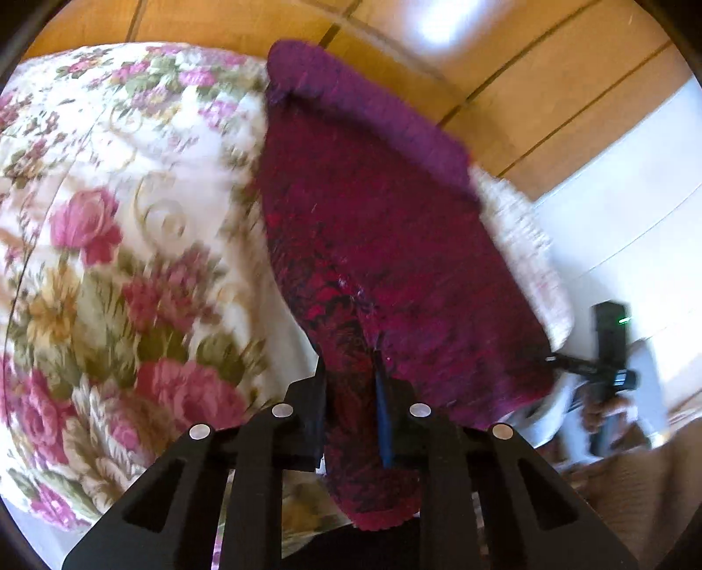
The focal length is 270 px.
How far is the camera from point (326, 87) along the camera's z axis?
25.5 cm

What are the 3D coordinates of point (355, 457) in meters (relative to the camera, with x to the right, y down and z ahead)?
(0.002, 0.066, 0.092)

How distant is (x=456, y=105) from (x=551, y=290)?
2.022ft

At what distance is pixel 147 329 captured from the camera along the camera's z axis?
0.374 ft

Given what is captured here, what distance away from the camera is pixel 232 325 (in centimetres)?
14.6

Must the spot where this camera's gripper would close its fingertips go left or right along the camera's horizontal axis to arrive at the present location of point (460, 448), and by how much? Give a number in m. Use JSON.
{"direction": "right", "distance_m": 0.029}

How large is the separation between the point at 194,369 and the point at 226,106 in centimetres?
27.6

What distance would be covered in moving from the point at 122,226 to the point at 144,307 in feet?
0.197

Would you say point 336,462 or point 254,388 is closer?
point 336,462

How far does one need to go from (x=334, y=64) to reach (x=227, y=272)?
30.9cm

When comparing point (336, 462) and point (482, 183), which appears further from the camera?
point (482, 183)

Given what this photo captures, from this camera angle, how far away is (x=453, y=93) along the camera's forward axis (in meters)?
0.506

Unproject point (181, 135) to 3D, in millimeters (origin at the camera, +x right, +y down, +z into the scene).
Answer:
(-156, -144, 183)

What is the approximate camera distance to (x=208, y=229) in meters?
0.162

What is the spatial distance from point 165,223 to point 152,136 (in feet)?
0.366

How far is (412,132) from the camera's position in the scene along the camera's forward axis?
344 millimetres

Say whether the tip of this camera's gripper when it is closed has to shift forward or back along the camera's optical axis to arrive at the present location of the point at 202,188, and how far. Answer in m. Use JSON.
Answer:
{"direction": "forward", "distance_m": 0.043}

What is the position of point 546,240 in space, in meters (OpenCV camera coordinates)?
(0.766, -0.199, 0.841)

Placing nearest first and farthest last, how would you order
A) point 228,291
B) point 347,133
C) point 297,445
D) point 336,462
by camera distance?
point 297,445 → point 336,462 → point 228,291 → point 347,133

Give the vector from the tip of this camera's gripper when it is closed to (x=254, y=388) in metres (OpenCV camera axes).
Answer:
(-0.053, 0.020, 0.007)

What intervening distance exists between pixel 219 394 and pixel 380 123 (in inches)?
14.23

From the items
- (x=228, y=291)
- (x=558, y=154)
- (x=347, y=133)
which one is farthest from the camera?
(x=558, y=154)

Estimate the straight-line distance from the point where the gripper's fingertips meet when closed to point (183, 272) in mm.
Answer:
111

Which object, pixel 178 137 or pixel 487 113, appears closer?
pixel 178 137

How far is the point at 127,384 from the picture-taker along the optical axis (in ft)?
0.310

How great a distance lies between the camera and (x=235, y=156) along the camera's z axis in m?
0.207

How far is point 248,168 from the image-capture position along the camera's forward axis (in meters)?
0.209
